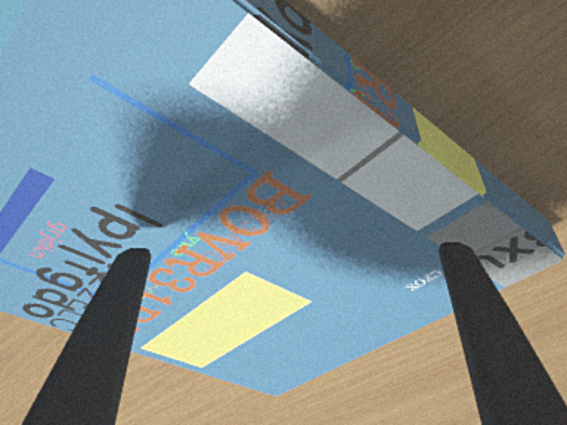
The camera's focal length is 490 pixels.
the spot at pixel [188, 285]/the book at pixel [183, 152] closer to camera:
book at pixel [183, 152]
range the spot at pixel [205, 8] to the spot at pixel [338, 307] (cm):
10
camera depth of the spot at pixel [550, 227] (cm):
13
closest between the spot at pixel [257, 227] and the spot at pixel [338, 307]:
spot at pixel [257, 227]
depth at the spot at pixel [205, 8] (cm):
8
